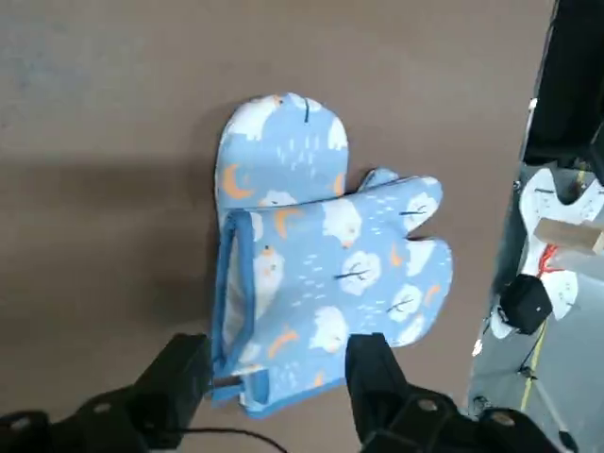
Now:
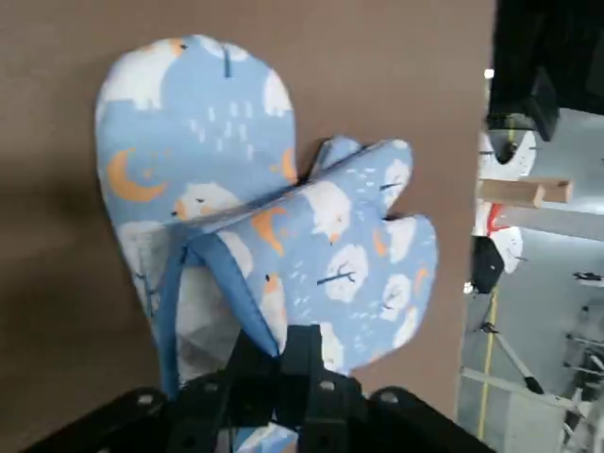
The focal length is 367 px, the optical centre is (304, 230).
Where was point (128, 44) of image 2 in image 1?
[245, 95]
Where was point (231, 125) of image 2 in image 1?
[303, 153]
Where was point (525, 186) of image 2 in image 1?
[584, 230]
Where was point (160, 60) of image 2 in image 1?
[265, 110]
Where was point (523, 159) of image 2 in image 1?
[589, 203]
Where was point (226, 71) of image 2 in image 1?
[306, 118]
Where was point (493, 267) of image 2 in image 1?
[539, 309]
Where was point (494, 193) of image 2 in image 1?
[549, 233]
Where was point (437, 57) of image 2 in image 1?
[478, 110]
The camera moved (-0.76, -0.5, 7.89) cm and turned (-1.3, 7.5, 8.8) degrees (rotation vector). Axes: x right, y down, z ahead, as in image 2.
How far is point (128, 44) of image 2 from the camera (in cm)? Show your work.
Match in image 1: (245, 95)
Lens distortion: small
With the camera's turn undone = (245, 95) rotated by (1.3, -7.5, -8.8) degrees = (172, 96)
Shift in y = 96 - 44 = 52 px
Pixels from centre = 96 - 230 = -134 px
Depth = (focal length * move down - pixels from centre * move ahead) / shift = (367 * (-0.5) - (-134) * 7.89) / 52 = (-183.5 - (-1057.26)) / 52 = 873.76 / 52 = 16.8 cm
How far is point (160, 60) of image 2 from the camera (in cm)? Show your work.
Match in image 1: (265, 110)
Lens distortion: small
With the camera's turn undone = (265, 110) rotated by (1.3, -7.5, -8.8) degrees = (196, 109)
Shift in y = 109 - 60 = 49 px
Pixels from centre = 109 - 230 = -121 px
Depth = (focal length * move down - pixels from centre * move ahead) / shift = (367 * (-0.5) - (-121) * 7.89) / 49 = (-183.5 - (-954.69)) / 49 = 771.19 / 49 = 15.7 cm
